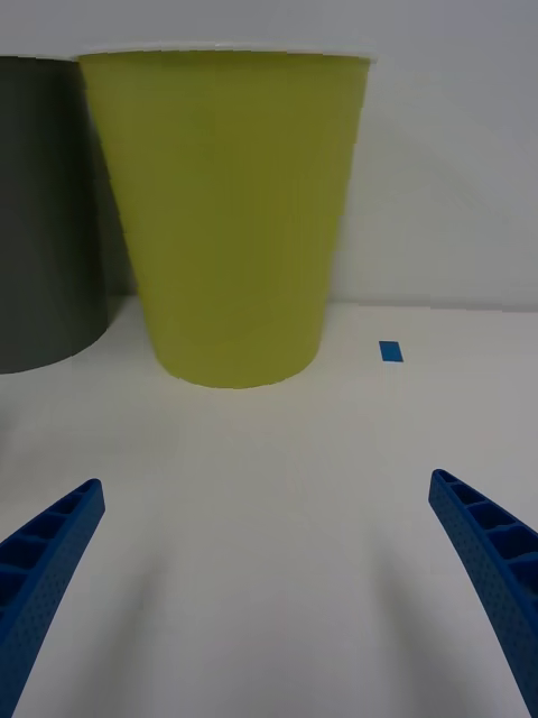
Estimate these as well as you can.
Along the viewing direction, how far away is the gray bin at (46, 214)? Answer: I'd estimate 13.0in.
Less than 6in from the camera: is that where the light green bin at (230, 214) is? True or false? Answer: False
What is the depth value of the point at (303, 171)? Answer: 10.7in from the camera.
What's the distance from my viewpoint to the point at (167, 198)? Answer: Estimated at 10.8in.
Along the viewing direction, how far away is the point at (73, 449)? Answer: It's roughly 11.6in from the lens.
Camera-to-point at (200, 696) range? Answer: Around 7.0in.
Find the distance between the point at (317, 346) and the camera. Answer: 15.7in or so.
